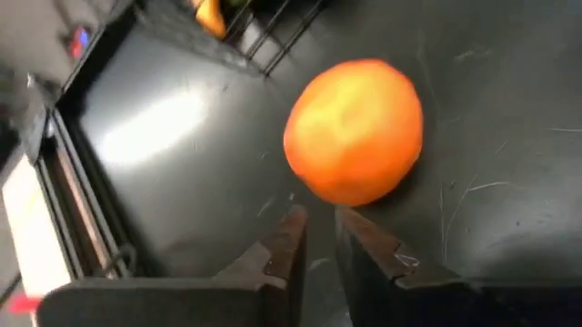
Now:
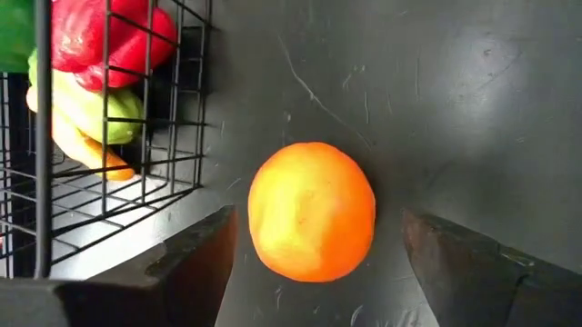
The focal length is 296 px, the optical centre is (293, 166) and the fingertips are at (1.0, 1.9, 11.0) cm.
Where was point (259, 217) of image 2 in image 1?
[310, 98]
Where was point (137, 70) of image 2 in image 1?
out of view
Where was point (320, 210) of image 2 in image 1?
[369, 115]
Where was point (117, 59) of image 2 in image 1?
out of view
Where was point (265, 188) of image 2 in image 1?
[328, 79]
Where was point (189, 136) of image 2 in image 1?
[289, 29]
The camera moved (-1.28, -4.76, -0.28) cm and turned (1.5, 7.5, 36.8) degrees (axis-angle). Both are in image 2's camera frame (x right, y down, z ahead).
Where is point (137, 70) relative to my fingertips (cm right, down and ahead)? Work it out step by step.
In image 1: out of view, so can't triangulate
Depth: about 20.5 cm
Right of the camera = (x - centre x) * depth / focal length = (137 - 293) * 20.5 / 296 = -10.8 cm
Down from the camera = (y - centre y) * depth / focal length = (70 - 166) * 20.5 / 296 = -6.6 cm
From the fingertips = (right, down, depth) - fingertips = (-10.8, -6.6, 20.5) - (1.0, 1.9, 11.0) = (-11.8, -8.5, 9.5) cm
Between the fingers? no
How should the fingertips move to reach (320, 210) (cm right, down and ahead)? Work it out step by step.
In image 1: (369, 115)
Lens distortion: small
Without the rotation = (369, 115) rotated by (-1.5, -7.5, -36.8) degrees = (289, 101)
Shift in y = 101 - 210 = -109 px
Pixels from centre = 101 - 166 = -65 px
Depth = (focal length * move down - pixels from centre * move ahead) / shift = (296 * (-4.76) - (-65) * (-0.28)) / (-109) = (-1408.96 - 18.2) / (-109) = -1427.16 / (-109) = 13.1 cm
Right of the camera = (x - centre x) * depth / focal length = (320 - 293) * 13.1 / 296 = 1.2 cm
Down from the camera = (y - centre y) * depth / focal length = (210 - 166) * 13.1 / 296 = 1.9 cm
From the fingertips = (right, down, depth) - fingertips = (1.2, 1.9, 13.1) - (1.0, 1.9, 11.0) = (0.2, 0.0, 2.1) cm
Between the fingers? no
